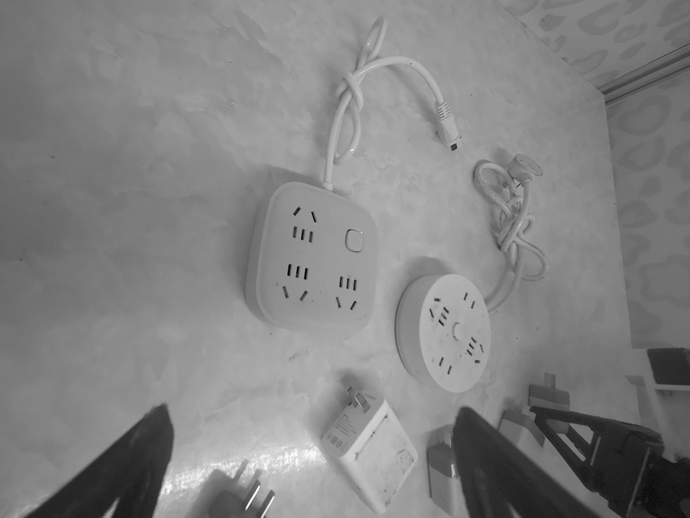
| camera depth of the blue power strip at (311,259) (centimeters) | 20.2 |
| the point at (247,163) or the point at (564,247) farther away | point at (564,247) |
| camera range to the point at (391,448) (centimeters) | 22.2 |
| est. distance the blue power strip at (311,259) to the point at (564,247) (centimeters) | 44.9 |
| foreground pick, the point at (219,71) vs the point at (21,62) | point at (21,62) |
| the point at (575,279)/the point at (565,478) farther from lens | point at (575,279) |
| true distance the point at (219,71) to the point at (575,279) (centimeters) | 54.9 |
